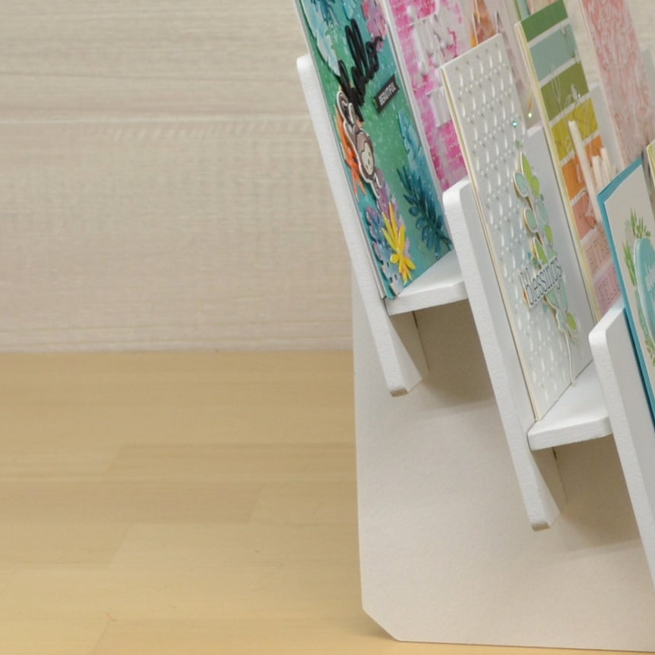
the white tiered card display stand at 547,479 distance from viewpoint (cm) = 81
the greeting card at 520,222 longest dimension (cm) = 13
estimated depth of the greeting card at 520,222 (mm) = 810
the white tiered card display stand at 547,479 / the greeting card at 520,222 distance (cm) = 9
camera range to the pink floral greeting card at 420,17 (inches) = 33
